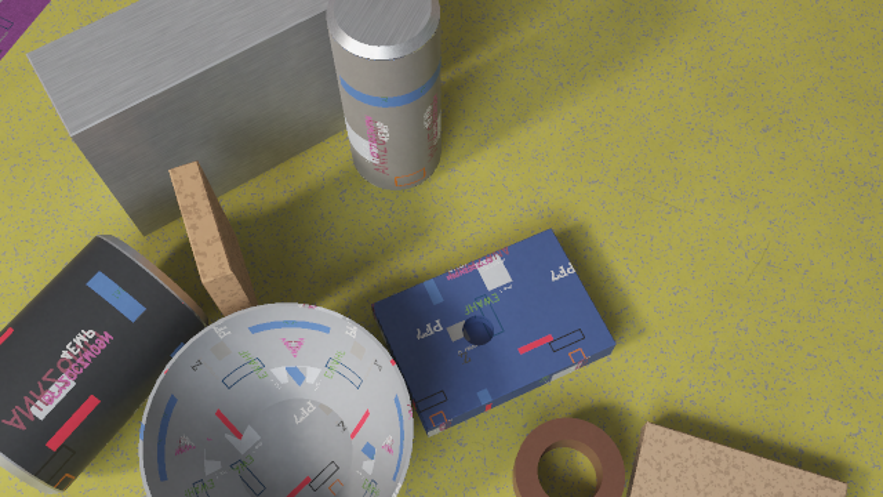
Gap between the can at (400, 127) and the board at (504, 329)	2.4 in
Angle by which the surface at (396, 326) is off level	0°
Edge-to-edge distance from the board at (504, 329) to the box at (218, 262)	2.3 in
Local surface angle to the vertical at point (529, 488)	90°
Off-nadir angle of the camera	24°
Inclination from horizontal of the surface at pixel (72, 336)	11°
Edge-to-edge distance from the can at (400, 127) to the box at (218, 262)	3.1 in
